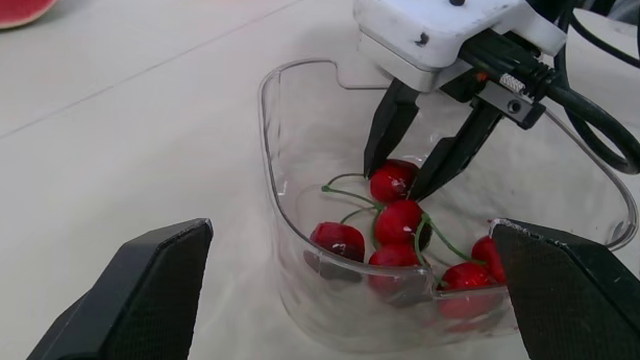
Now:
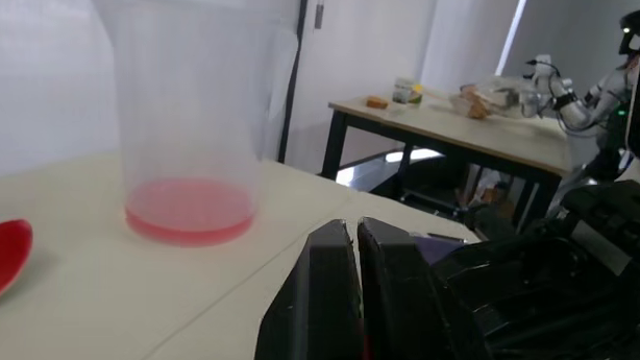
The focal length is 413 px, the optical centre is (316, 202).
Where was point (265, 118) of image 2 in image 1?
out of view
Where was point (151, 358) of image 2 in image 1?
[182, 53]
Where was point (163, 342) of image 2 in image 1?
[191, 45]
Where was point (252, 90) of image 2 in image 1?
out of view
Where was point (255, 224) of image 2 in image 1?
out of view
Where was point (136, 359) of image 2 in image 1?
[168, 53]
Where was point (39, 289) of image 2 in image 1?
[81, 10]
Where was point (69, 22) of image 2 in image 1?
out of view
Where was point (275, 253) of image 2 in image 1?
out of view
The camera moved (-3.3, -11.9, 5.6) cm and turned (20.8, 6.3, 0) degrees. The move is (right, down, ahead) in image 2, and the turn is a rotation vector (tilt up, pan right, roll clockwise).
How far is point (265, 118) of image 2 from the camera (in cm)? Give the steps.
Match in image 1: out of view, so can't triangulate
Depth by eye: about 52.4 cm
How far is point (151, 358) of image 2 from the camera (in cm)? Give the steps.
Match in image 1: (182, 53)
Lens distortion: small
With the camera's turn undone = (182, 53) rotated by (-20.8, -6.3, 0) degrees = (139, 206)
Shift in y = 206 - 358 = -152 px
Pixels from centre = 206 - 202 = 4 px
Depth = (focal length * move down - pixels from centre * move ahead) / shift = (413 * (-11.9) - 4 * 5.6) / (-152) = (-4914.7 - 22.4) / (-152) = -4937.1 / (-152) = 32.5 cm
